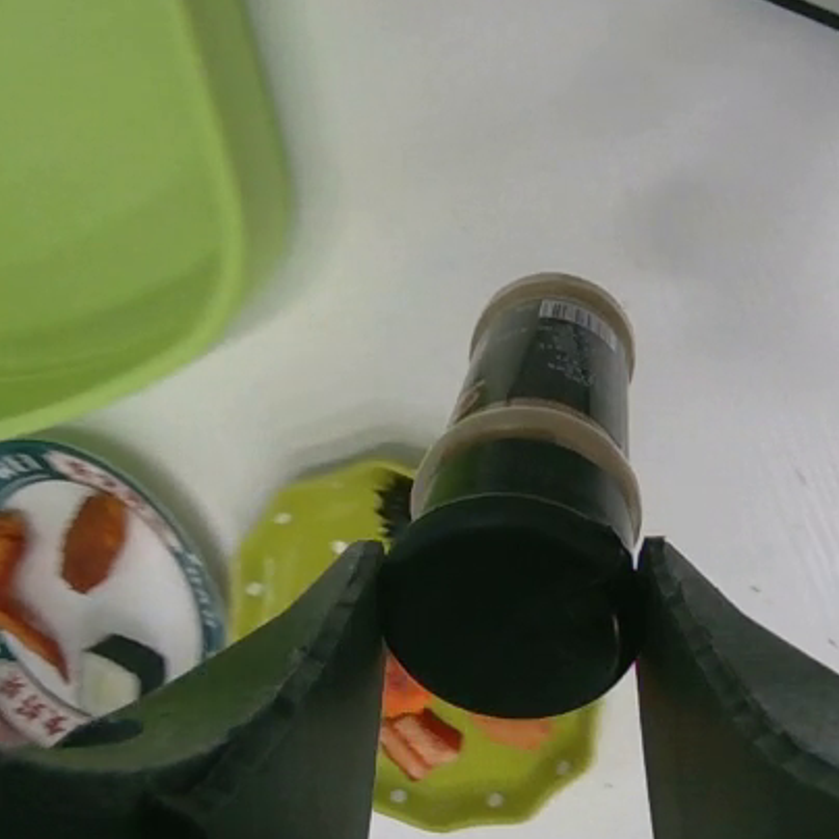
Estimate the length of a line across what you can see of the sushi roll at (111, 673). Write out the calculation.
Real size ≈ 4.4 cm
Edges: (80, 689), (154, 652)
Size in the image = √((154 − 80)² + (689 − 652)²) = 83 px
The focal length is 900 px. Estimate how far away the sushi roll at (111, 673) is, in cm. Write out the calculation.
Distance from the camera = focal length × real size / size in the image = 900 × 4.4 / 83 = 47.7 cm
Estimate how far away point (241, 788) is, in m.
0.07
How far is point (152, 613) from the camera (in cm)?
48.9
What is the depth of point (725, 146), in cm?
33.9
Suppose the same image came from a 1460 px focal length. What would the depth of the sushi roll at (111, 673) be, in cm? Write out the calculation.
Distance from the camera = focal length × real size / size in the image = 1460 × 4.4 / 83 = 77.4 cm
